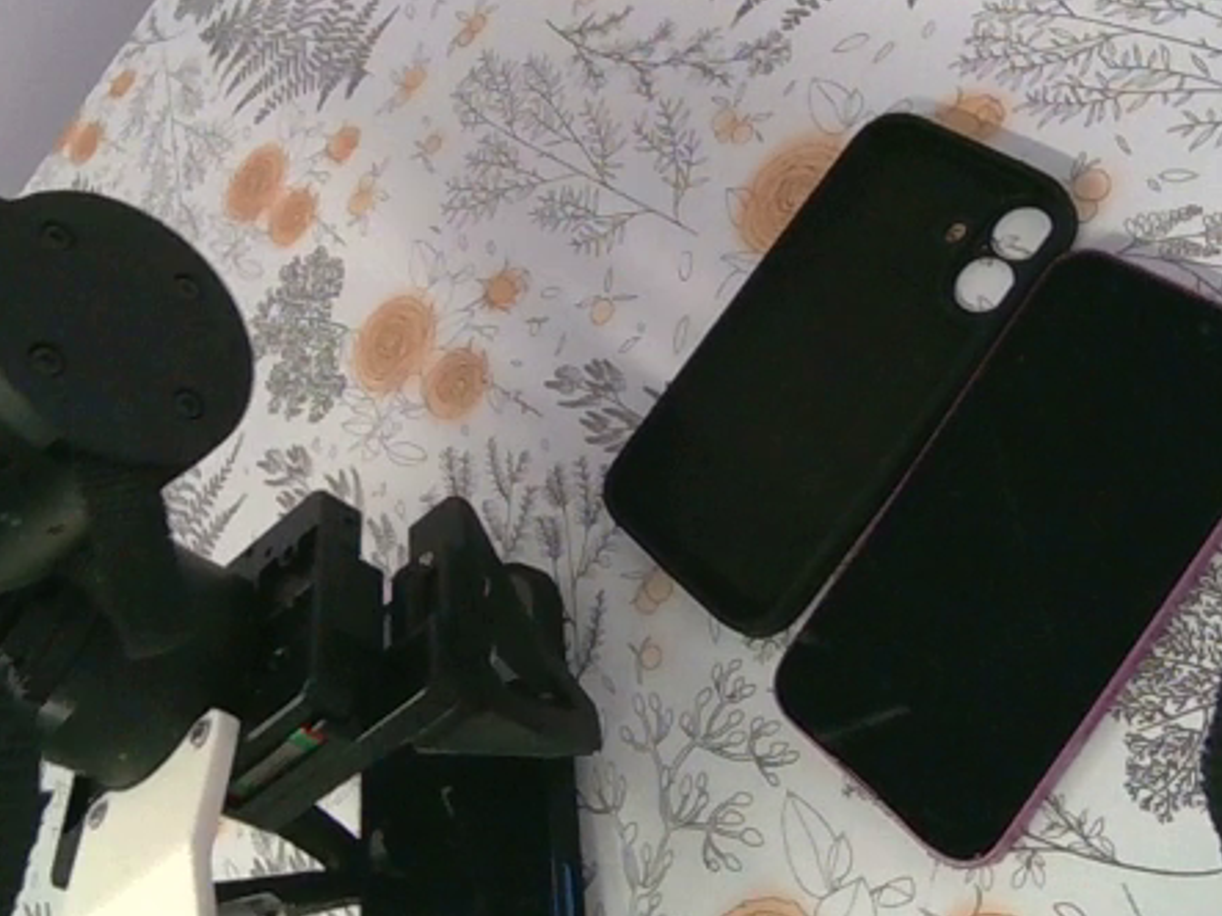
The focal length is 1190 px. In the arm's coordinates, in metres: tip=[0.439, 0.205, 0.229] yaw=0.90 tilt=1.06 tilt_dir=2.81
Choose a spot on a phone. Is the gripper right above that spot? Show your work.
Phone: at (1013, 580)
Spot straight below the gripper: (1155, 890)
Error right in the picture ≈ -0.017 m
Error up in the picture ≈ 0.068 m
Picture right, in the arm's axes = (cos(yaw), sin(yaw)) = (cos(0.90), sin(0.90)) = (0.622, 0.783)
Picture up, in the arm's axes = (-sin(yaw), cos(yaw)) = (-0.783, 0.622)
Move = error right × picture right + error up × picture up = -0.017 × (0.622, 0.783) + 0.068 × (-0.783, 0.622) = (-0.064, 0.029) m
New position = tip + move = (0.439, 0.205) + (-0.064, 0.029) = (0.375, 0.234) m
Length of the move = √((-0.064)² + 0.029²) = 0.070 m
Lined up (within 0.02 m)? 0.070 ≥ 0.02, so no
